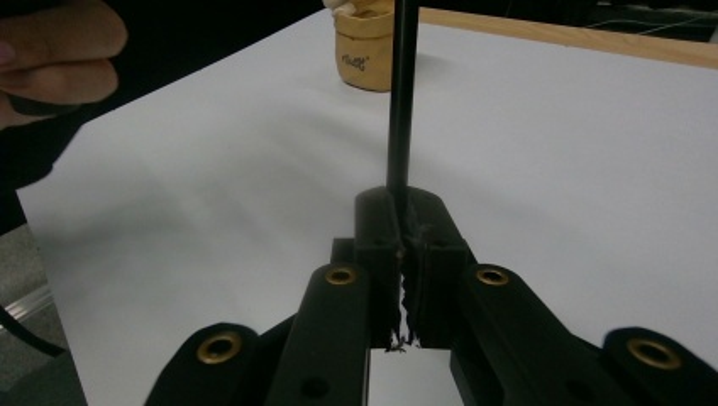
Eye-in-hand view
[request] Tell me the distance between the camera and the cup located at column 364, row 43. Give it in centimetres.
[reply] Approximately 35.4cm
[request] Tell me the distance between the camera and the spot at pixel column 283, row 254. Give it in centimetres.
[reply] Approximately 25.3cm
[request] Tell me the distance between the camera and the spot at pixel column 175, row 251. Give it in centimetres.
[reply] Approximately 27.4cm
[request] Tell me the distance between the camera and the spot at pixel column 151, row 142. Give it in centimetres.
[reply] Approximately 39.5cm
[request] Tell me the distance between the camera and the spot at pixel column 386, row 369. Give it in centimetres.
[reply] Approximately 18.7cm
